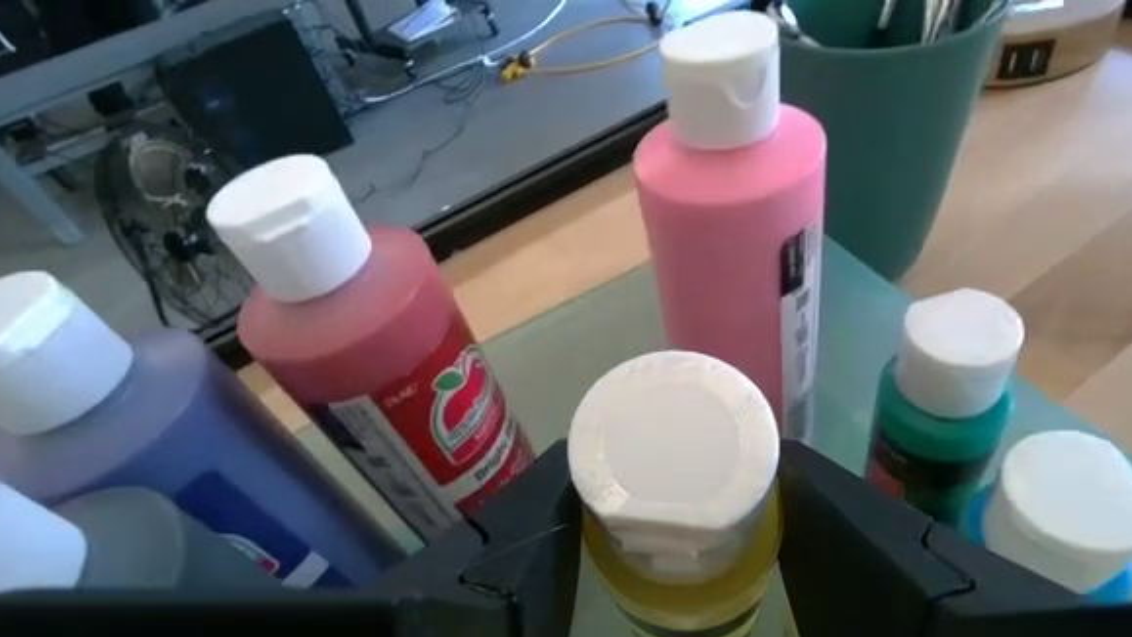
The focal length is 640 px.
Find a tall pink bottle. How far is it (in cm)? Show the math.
Location: (730, 165)
Edges: (644, 218), (820, 227)
Size in the image = sqrt((820 - 644)^2 + (227 - 218)^2) = 176 px
Physical size ≈ 4.5 cm
Depth = focal length * physical size / size in the image = 640 * 4.5 / 176 = 16.4 cm
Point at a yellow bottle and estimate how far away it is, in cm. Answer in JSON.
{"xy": [673, 448], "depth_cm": 8.1}
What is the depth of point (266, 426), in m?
0.165
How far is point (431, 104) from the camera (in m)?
2.664
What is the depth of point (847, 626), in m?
0.074
